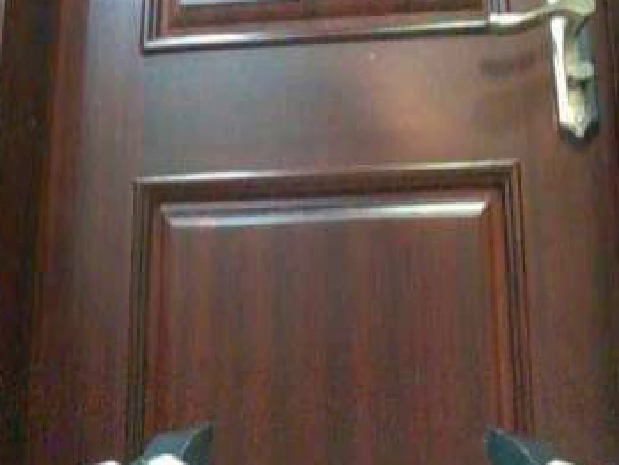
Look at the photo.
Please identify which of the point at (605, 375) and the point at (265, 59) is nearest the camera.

point at (605, 375)

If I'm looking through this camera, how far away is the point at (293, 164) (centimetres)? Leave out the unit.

68.1

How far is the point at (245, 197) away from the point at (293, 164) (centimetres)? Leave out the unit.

6.3

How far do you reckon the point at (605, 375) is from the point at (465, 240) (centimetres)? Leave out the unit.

18.0

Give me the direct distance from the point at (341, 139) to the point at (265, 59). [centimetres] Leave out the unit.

12.2

